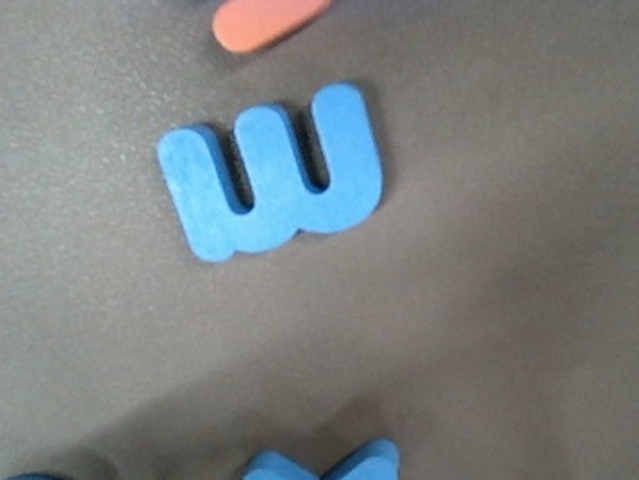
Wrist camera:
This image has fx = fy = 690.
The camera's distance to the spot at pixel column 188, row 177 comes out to 12.4 cm.
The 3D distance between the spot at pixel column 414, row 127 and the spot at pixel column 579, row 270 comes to 4.1 cm.
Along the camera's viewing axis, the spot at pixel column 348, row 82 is 12.4 cm out.
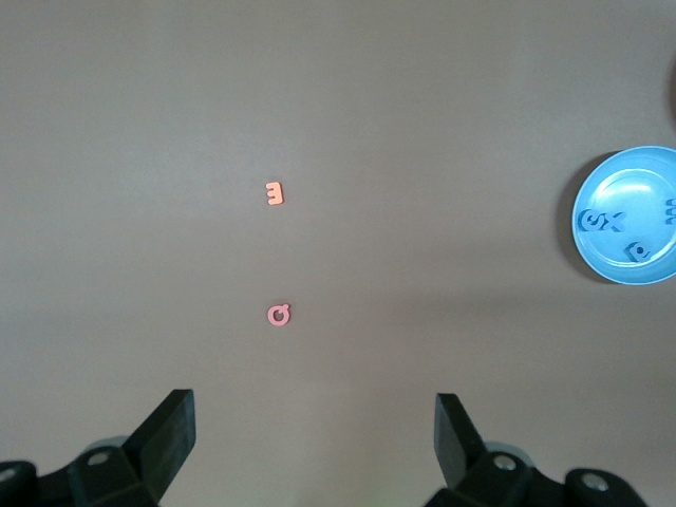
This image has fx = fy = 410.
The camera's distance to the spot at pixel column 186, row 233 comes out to 62.8 cm.
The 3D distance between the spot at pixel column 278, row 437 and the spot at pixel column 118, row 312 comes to 32.7 cm.
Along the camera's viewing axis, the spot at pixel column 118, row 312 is 64.8 cm out.
